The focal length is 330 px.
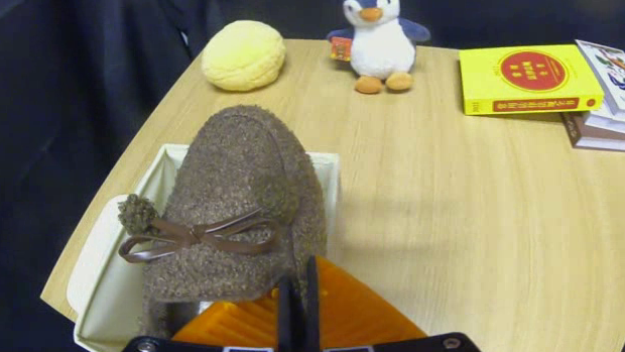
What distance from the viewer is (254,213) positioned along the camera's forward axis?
141 millimetres

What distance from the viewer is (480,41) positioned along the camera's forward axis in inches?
26.34

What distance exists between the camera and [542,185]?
0.423 m

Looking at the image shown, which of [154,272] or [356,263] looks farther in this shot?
[356,263]

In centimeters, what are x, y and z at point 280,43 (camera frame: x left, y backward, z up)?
(6.0, -58.2, 28.8)

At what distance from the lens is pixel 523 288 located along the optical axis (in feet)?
1.131

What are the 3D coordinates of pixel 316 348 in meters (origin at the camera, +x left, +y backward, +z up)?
(-0.002, -0.084, -0.058)

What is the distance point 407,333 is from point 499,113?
526 mm

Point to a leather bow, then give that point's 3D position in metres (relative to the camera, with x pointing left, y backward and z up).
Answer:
(198, 234), at (0.047, -0.132, -0.029)

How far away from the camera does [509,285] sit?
0.352m

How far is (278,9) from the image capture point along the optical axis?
0.791 m

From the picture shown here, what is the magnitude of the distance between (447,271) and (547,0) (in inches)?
27.16

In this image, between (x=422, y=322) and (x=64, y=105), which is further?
(x=64, y=105)

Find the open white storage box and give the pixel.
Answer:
[106,300]

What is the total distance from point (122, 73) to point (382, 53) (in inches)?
29.53

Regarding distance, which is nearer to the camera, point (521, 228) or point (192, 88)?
point (521, 228)

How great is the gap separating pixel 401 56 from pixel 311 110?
19.6 centimetres

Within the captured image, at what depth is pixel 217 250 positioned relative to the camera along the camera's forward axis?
0.128 meters

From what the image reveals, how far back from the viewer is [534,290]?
1.112 ft
